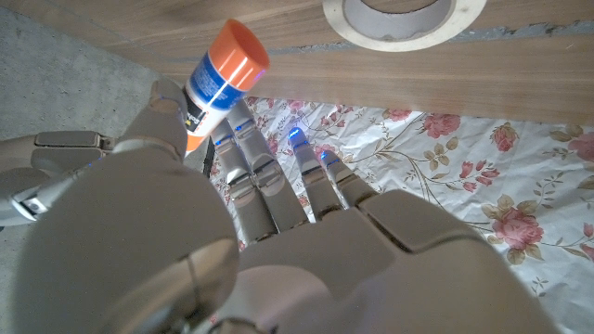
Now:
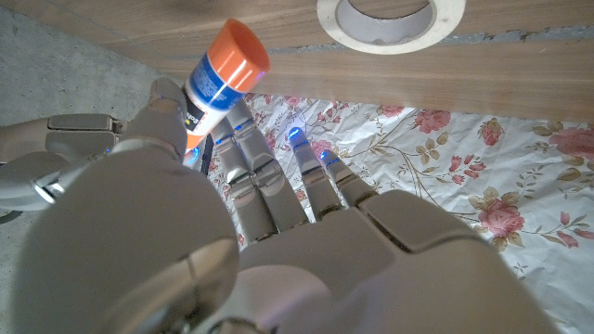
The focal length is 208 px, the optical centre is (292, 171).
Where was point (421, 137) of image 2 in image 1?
[430, 142]
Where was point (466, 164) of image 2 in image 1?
[478, 171]
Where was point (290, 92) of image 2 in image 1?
[293, 95]
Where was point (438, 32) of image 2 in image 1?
[456, 24]
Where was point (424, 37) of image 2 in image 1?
[439, 31]
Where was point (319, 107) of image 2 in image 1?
[323, 110]
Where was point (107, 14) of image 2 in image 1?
[108, 14]
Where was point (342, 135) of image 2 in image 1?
[347, 140]
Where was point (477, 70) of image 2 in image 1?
[493, 69]
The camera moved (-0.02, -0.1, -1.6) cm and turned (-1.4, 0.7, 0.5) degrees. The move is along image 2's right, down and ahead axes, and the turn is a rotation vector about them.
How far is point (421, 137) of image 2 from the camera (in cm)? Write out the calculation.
Match in image 1: (430, 142)
Lens distortion: small
With the camera's turn undone = (430, 142) rotated by (1.4, -0.7, -0.5) degrees = (427, 136)
Disparity in x = 427 − 421 = 6 px, too small to triangulate
Estimated depth ≈ 45.0 cm
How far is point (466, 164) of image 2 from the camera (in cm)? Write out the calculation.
Match in image 1: (478, 171)
Lens distortion: small
With the camera's turn undone = (478, 171) rotated by (1.4, -0.7, -0.5) degrees = (474, 164)
Disparity in x = 474 − 466 = 8 px, too small to triangulate
Estimated depth ≈ 40.1 cm
